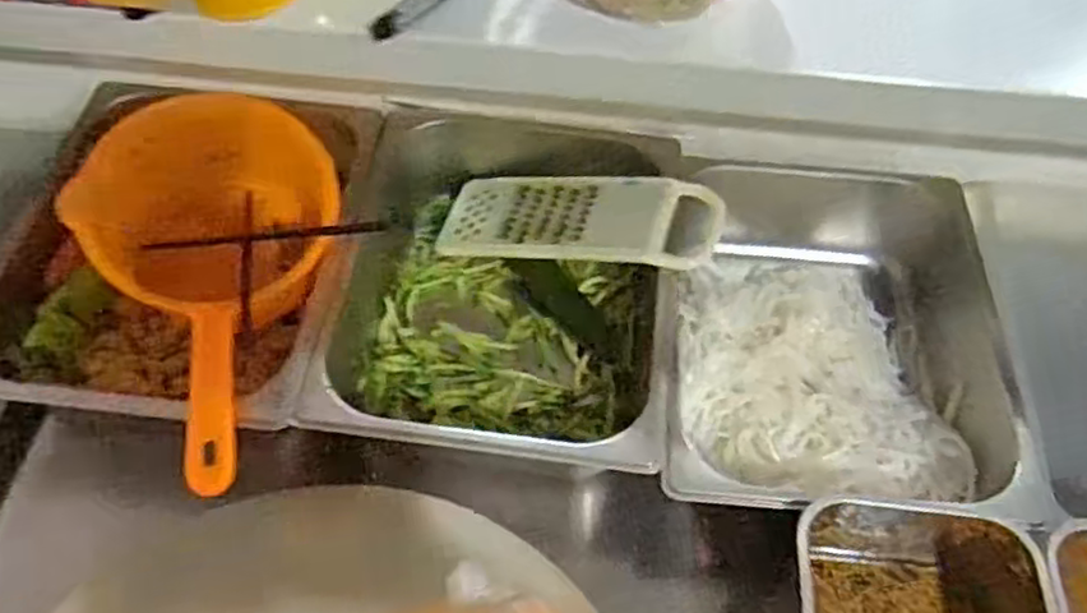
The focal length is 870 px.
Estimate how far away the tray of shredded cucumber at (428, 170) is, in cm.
73.0
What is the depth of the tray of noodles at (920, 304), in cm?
70.5
